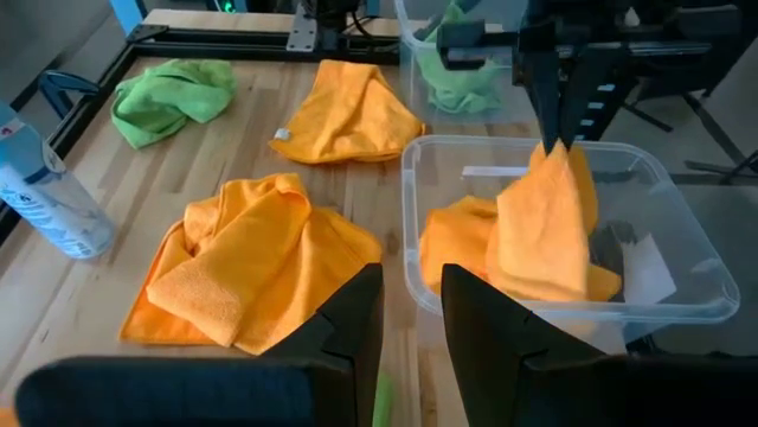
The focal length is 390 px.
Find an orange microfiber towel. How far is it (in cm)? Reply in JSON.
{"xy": [258, 254], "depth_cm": 41.9}
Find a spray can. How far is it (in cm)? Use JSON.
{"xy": [43, 191], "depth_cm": 36.8}
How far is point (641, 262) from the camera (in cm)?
37.4
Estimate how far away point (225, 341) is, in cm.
37.4
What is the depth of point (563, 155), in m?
0.267
